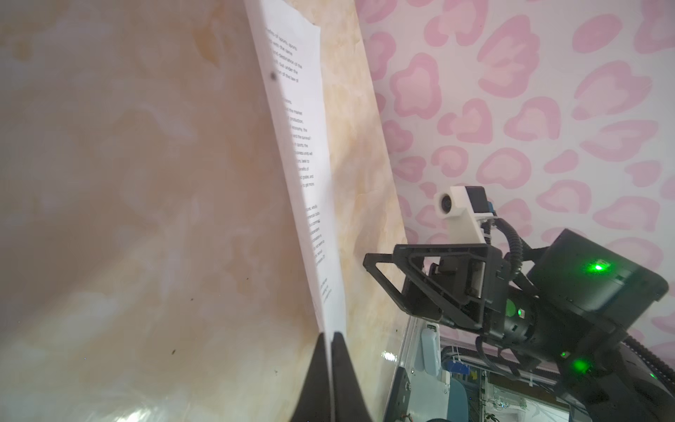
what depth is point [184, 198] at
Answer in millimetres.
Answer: 127 mm.
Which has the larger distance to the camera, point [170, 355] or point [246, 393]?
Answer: Point [246, 393].
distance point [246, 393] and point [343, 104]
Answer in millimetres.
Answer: 260 mm.
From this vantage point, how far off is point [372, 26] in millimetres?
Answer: 352 mm.
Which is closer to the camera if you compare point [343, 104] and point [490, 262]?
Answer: Point [490, 262].
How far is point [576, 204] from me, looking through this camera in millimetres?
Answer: 365 mm.
